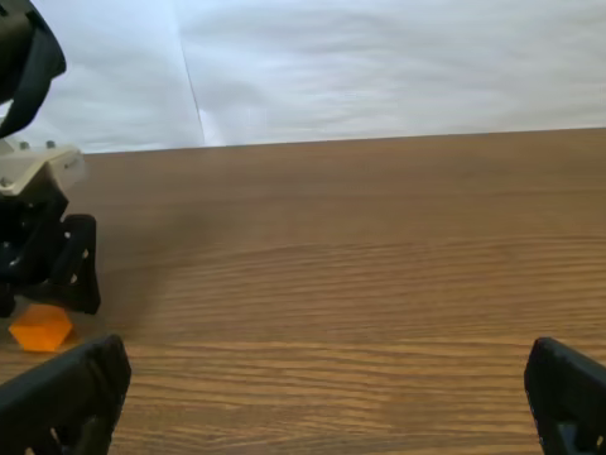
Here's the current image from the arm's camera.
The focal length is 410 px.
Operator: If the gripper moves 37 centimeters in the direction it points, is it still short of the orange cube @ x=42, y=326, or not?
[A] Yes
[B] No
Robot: B
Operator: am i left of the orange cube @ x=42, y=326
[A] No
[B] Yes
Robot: A
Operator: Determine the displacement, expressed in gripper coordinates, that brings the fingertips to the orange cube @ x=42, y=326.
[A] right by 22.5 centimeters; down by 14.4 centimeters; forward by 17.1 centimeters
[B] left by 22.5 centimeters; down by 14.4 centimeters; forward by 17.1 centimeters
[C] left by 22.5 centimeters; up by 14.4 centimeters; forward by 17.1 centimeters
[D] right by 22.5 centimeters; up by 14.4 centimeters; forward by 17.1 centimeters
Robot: B
